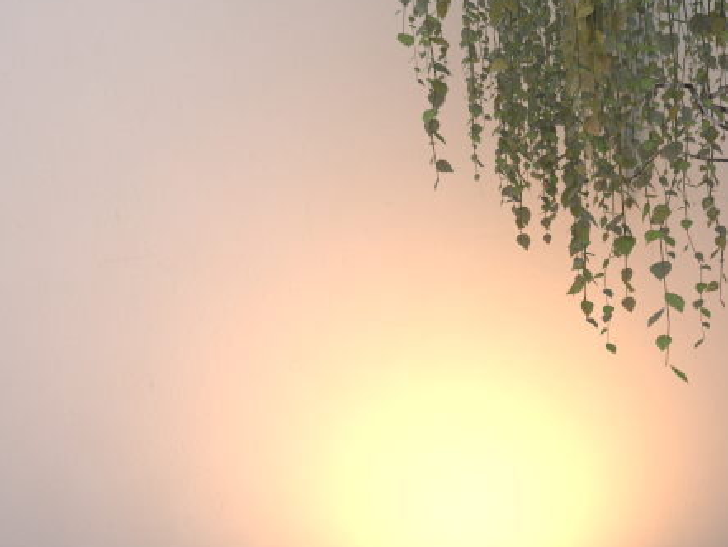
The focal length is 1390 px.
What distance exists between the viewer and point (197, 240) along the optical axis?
321cm

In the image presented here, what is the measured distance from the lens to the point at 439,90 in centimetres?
273

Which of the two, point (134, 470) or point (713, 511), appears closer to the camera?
point (713, 511)

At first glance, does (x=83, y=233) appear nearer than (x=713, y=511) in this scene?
No

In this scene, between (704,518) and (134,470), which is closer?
(704,518)

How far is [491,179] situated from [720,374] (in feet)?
2.20

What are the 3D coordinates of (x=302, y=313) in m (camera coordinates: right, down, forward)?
(-0.13, 0.09, 3.18)

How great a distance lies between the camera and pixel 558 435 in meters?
3.10

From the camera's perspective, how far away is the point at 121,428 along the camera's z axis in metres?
3.25

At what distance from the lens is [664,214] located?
5.89ft

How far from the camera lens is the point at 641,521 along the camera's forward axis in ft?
10.1

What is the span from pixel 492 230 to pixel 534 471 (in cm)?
55

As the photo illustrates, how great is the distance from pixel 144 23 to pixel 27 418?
89 cm

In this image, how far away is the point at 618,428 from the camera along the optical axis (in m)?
3.08

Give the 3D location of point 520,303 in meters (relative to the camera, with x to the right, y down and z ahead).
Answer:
(0.34, 0.06, 3.10)

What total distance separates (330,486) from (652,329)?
0.80m

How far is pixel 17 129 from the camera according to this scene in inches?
129

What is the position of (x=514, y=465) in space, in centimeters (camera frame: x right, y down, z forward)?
(33, 43, 312)

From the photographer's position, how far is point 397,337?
3.15m

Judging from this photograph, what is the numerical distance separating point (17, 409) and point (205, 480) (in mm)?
435

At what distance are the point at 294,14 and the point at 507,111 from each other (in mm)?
639
